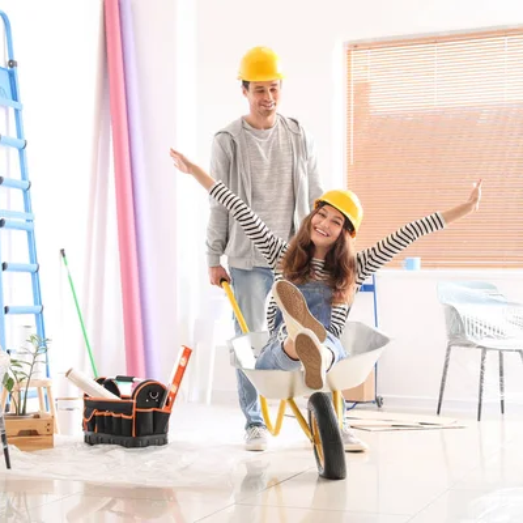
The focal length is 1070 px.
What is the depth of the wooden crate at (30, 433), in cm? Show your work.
Edges: (6, 430), (55, 430)
True span ≈ 20.1 cm
Span in the image = 55 - 6 = 49 px
Depth = focal length * true span / span in the image = 1070 * 20.1 / 49 = 438.9 cm
